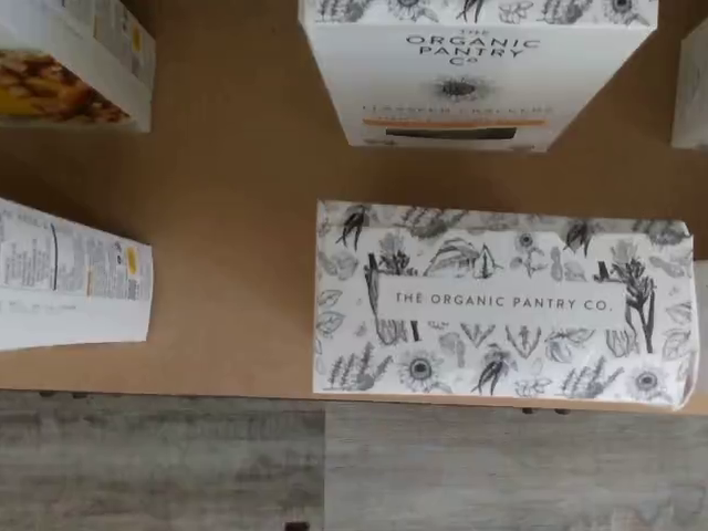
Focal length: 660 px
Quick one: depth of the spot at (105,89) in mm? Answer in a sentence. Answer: The z-distance from the camera to the spot at (105,89) is 347 millimeters.
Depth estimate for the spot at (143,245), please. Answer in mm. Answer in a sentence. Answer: In this image, the depth of the spot at (143,245) is roughly 395 millimeters.
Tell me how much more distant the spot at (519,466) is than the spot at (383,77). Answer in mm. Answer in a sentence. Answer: The depth of the spot at (519,466) exceeds that of the spot at (383,77) by 181 millimeters.
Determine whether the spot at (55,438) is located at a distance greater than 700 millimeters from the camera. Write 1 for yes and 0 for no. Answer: 0
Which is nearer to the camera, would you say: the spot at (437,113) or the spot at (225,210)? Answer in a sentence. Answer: Of the spot at (225,210) and the spot at (437,113), the one nearer the lens is the spot at (437,113).
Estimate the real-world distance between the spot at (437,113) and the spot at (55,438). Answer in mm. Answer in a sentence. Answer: The distance of the spot at (437,113) from the spot at (55,438) is about 355 millimeters.
